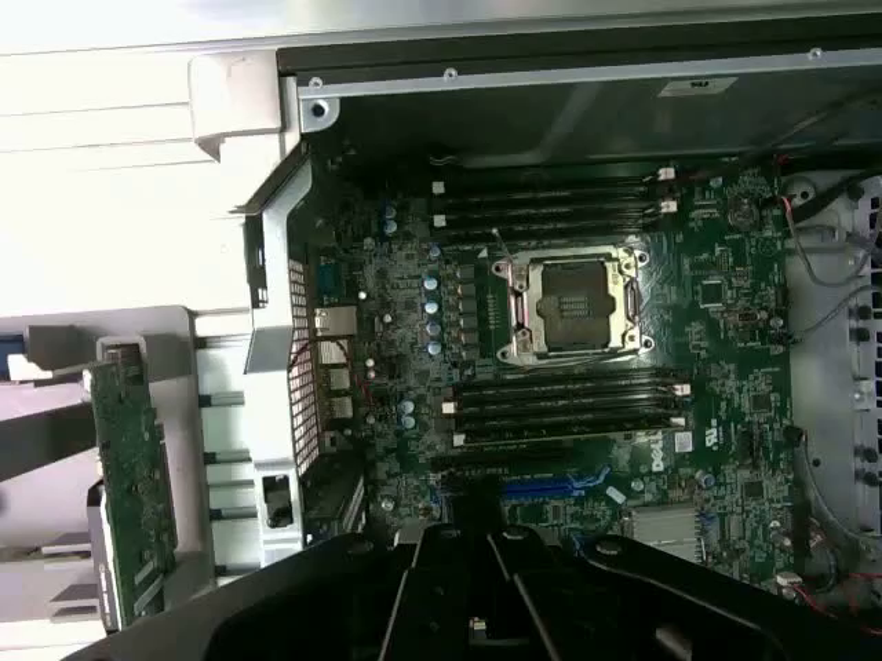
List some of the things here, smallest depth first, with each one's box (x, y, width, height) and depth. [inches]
- green circuit board card: [90, 344, 86, 284]; 12.4 in
- green computer motherboard: [306, 162, 489, 427]; 13.8 in

